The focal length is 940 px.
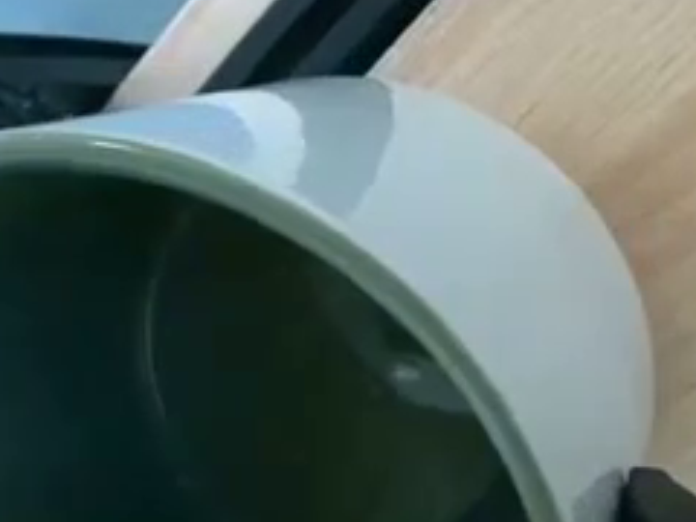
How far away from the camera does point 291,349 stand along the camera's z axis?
160 mm

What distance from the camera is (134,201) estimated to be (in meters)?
0.14

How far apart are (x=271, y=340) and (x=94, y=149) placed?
0.08m

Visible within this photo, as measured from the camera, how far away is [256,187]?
0.08 meters

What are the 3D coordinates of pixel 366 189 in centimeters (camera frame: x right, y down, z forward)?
(0.2, -0.7, 9.4)

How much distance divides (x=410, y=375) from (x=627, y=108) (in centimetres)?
5.7

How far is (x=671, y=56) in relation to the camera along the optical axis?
0.483 feet

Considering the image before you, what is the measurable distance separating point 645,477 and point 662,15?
8.1 centimetres

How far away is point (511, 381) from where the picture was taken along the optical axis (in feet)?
0.27

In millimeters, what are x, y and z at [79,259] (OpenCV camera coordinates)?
(-38, 0, 143)

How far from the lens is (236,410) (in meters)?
0.16

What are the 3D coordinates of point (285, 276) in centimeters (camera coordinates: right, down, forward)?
(-0.9, 0.3, 15.7)

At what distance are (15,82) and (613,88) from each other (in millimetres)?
139

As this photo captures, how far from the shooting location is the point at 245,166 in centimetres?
8.5

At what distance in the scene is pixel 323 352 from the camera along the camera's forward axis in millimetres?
159

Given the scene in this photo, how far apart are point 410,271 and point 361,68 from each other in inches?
4.83

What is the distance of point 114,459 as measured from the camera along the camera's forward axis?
0.513ft

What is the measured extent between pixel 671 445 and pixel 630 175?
0.159ft
